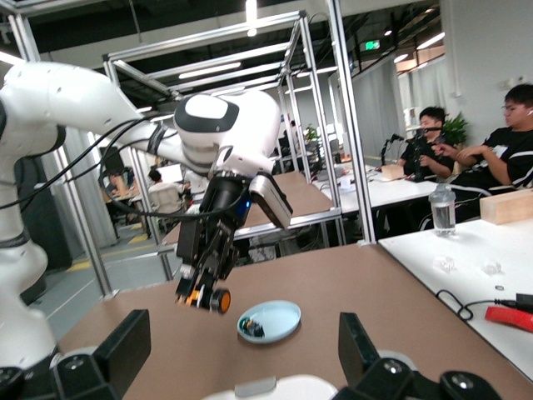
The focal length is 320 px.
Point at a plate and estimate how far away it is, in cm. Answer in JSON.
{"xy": [278, 316], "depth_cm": 94.3}
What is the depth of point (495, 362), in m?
0.632
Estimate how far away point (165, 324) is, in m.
1.044
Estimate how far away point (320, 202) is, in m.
2.285
